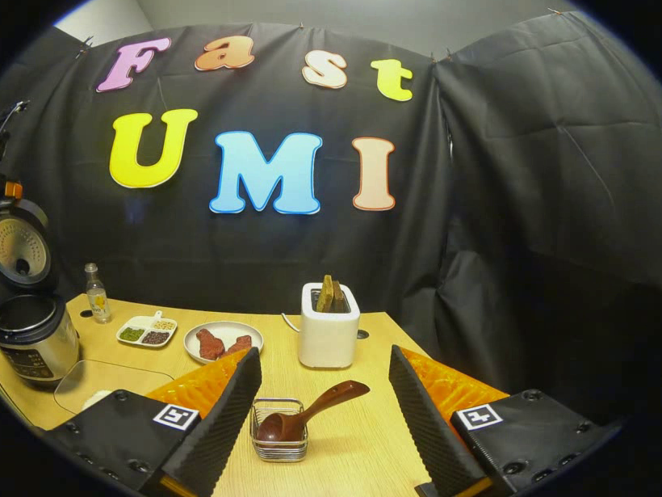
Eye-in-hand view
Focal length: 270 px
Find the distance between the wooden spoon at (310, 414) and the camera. 25 centimeters or so.
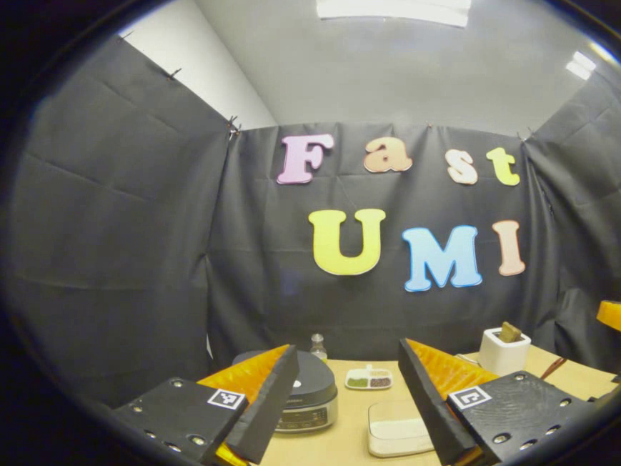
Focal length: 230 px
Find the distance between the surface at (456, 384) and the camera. 7 centimeters or so.
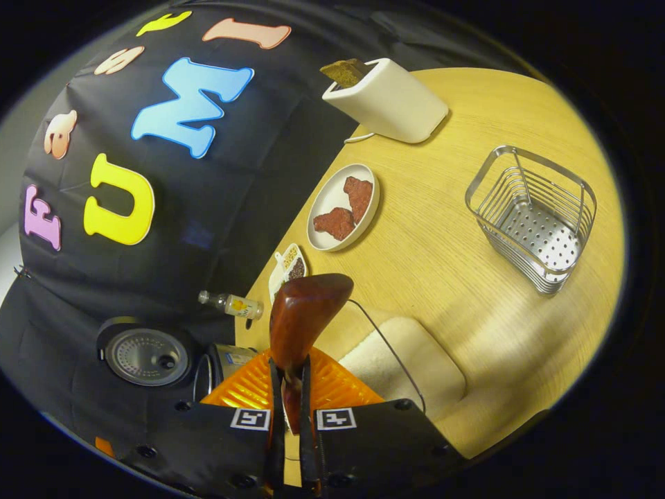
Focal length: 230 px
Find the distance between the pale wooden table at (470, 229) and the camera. 23 centimeters or so.
